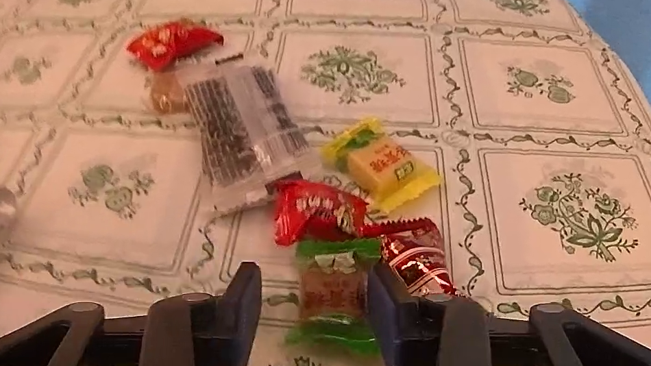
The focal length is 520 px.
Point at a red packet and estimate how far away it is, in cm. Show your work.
Position in the image: (170, 42)
Edge pixels: (137, 57), (205, 27)
Apparent size = √((205 - 137)² + (57 - 27)²) = 74 px
Real size ≈ 4.2 cm
Depth = focal length · real size / apparent size = 520 · 4.2 / 74 = 29.5 cm
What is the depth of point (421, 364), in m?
0.096
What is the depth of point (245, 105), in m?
0.221
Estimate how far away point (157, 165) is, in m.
0.226
